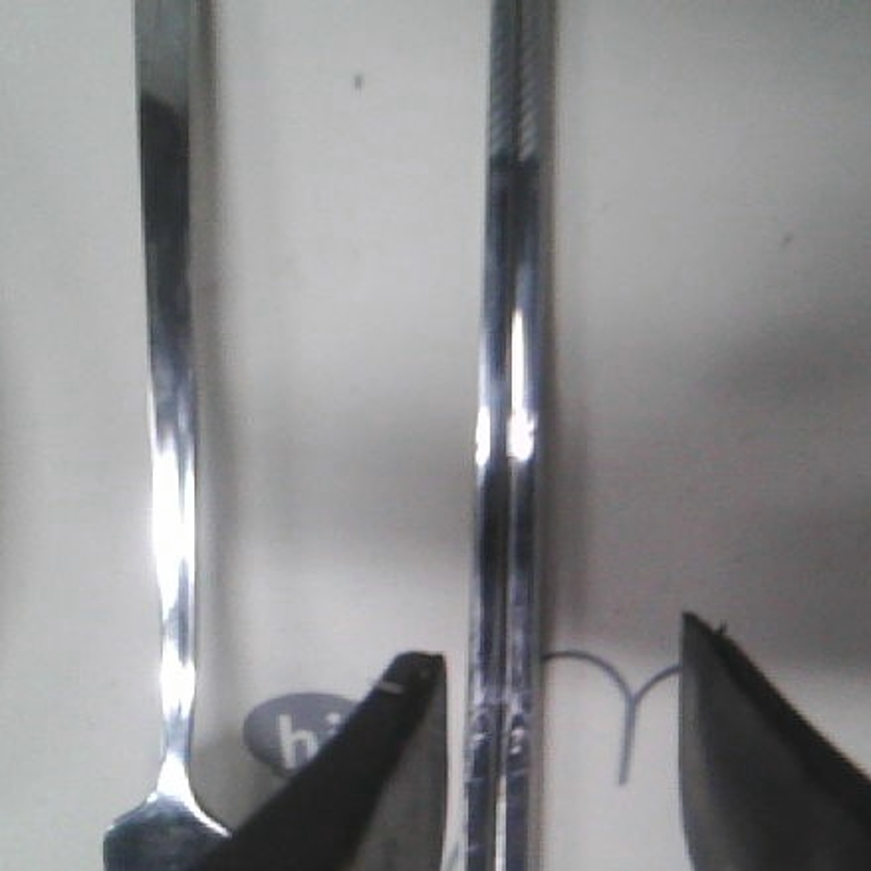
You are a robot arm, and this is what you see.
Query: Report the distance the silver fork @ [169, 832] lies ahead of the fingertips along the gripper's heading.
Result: 2.8 centimetres
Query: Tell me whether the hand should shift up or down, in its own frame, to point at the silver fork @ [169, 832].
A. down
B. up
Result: A.
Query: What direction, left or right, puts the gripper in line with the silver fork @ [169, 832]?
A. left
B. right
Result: A.
